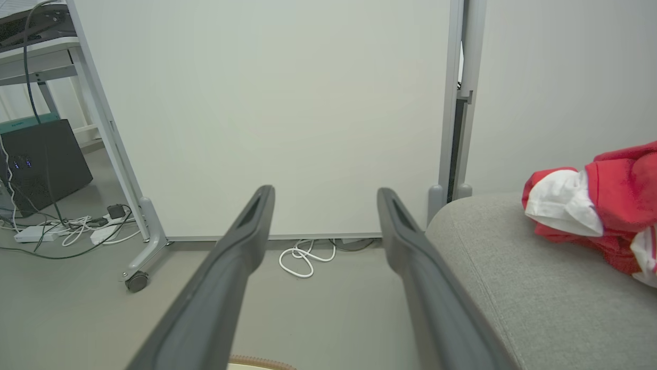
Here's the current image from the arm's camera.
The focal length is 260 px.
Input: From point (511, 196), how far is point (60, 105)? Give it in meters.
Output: 3.344
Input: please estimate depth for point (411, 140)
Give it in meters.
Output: 0.721
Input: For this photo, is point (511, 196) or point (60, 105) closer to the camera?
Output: point (511, 196)
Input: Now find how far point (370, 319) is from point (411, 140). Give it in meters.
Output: 0.483
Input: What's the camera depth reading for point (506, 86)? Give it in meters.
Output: 0.634
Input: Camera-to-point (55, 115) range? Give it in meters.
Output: 1.644
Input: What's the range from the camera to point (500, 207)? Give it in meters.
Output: 0.425
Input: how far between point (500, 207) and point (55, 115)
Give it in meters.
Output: 2.483
